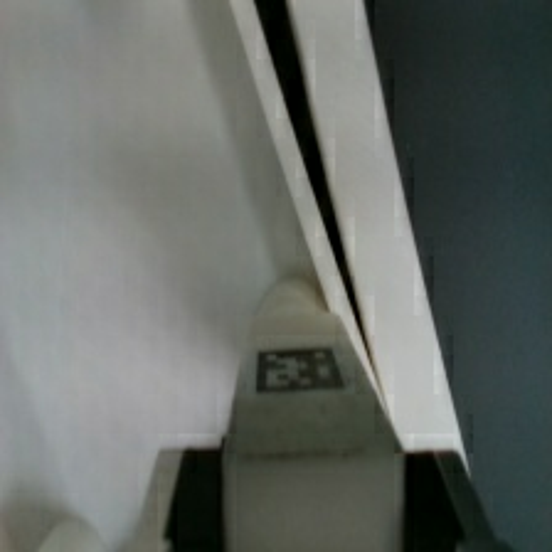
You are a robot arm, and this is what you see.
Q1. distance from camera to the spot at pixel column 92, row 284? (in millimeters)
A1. Depth: 160mm.

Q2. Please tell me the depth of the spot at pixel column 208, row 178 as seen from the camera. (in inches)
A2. Its depth is about 6.1in.

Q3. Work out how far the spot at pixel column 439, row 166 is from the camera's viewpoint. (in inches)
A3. I'd say 6.0in.

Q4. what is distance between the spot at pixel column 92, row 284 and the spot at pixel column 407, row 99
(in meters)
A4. Around 0.133m, point to point.

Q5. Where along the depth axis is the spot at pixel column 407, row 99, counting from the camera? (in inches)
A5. The depth is 5.9in.

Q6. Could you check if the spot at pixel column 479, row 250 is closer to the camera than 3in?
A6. No

